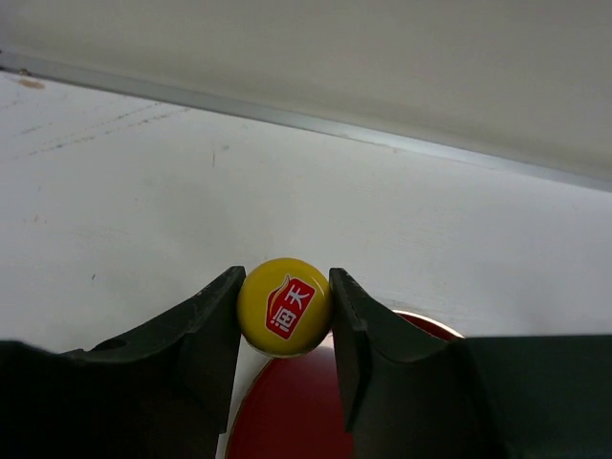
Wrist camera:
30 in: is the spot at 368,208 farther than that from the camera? No.
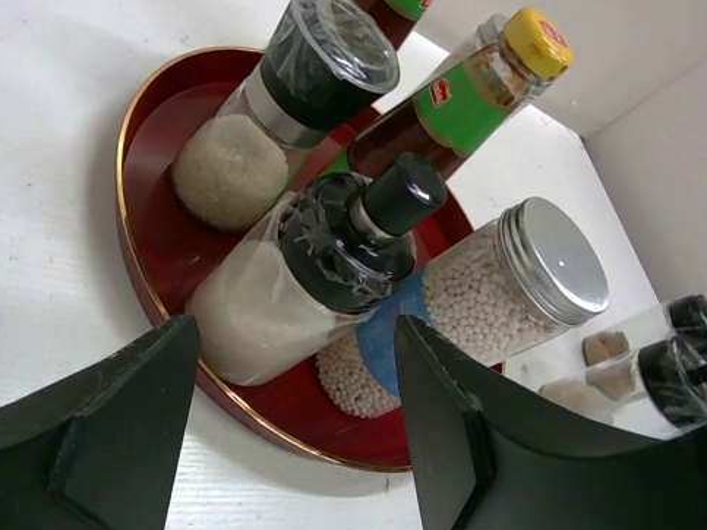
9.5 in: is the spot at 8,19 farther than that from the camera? Yes.
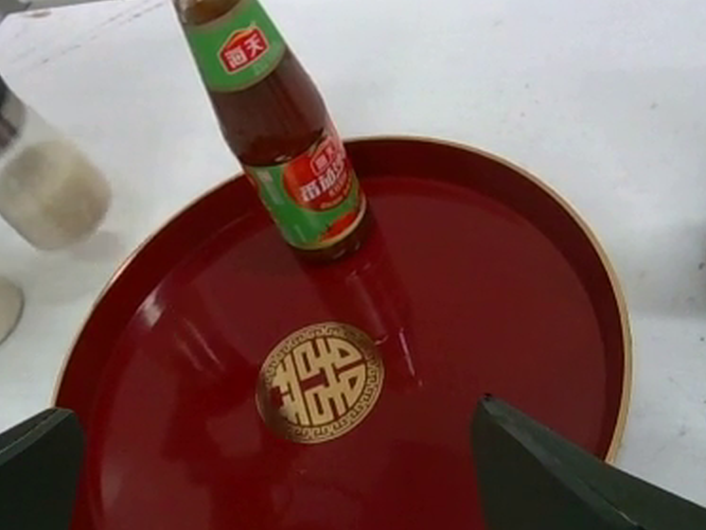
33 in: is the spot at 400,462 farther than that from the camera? No.
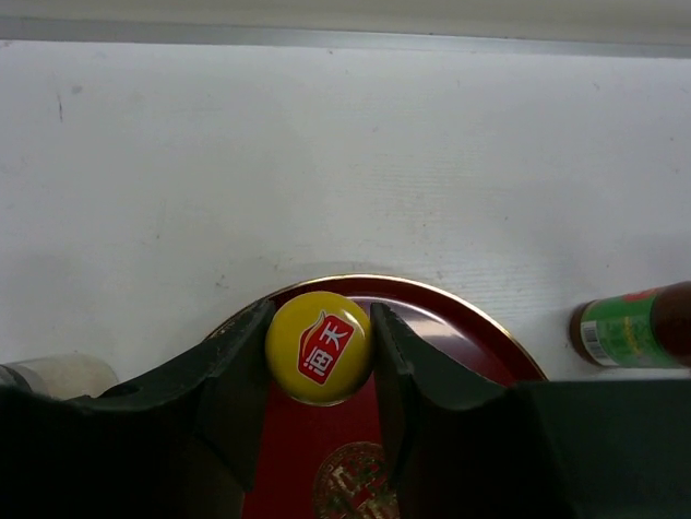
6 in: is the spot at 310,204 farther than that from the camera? Yes.
